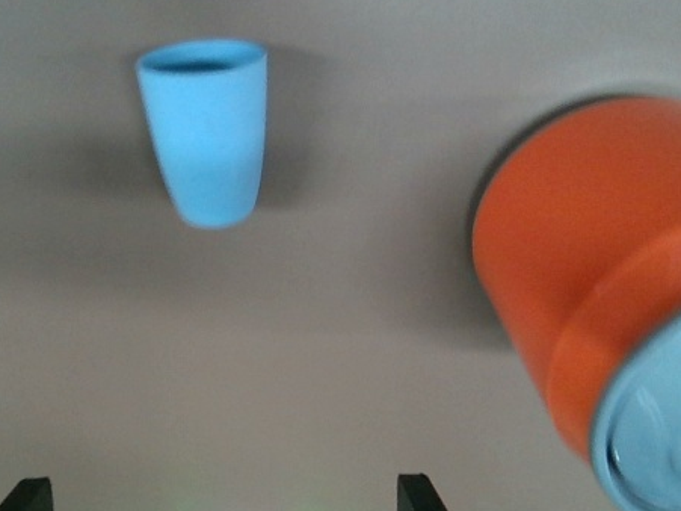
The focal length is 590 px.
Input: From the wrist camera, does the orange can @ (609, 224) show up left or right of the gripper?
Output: right
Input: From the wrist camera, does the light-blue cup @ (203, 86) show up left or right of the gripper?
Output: left
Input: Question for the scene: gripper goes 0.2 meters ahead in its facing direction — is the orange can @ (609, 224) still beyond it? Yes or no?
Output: no
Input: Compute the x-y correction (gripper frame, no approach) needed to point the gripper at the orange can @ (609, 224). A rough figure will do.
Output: right 18 centimeters / up 7 centimeters
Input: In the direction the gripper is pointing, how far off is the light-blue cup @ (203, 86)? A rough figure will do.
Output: approx. 18 centimeters
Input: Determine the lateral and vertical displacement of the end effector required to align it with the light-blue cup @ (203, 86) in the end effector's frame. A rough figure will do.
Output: left 2 centimeters / up 14 centimeters
